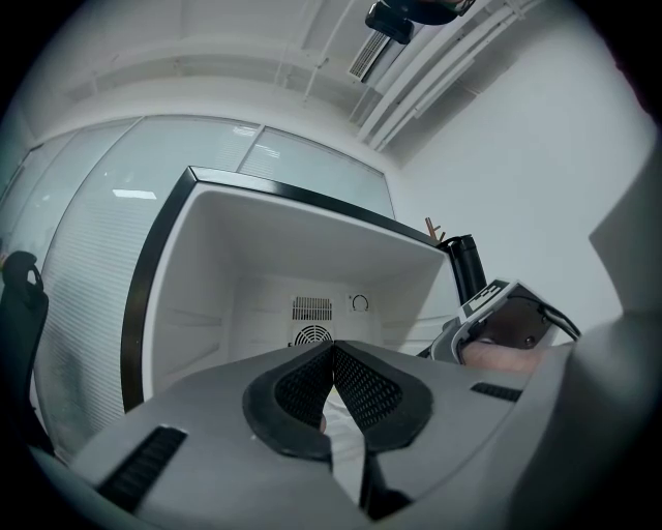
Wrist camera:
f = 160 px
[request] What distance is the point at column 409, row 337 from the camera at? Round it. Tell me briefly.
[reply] In camera coordinates, the point at column 409, row 337 has a depth of 28 centimeters.
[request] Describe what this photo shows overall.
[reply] A grey gripper with black, textured finger pads points towards an open, white-lined compartment with a dark frame. The compartment has a round fan grille, a slotted panel and a dial on its back wall. Around it are frosted glass panels, white walls and a ceiling with exposed pipes.
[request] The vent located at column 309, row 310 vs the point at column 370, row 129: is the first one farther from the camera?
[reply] No.
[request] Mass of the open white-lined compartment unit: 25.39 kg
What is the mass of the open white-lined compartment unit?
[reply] Its mass is 25.39 kg.
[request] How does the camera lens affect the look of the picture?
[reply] The wide-angle lens bends straight lines and leaves the corners dark.
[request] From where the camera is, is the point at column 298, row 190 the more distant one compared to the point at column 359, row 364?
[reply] Yes.
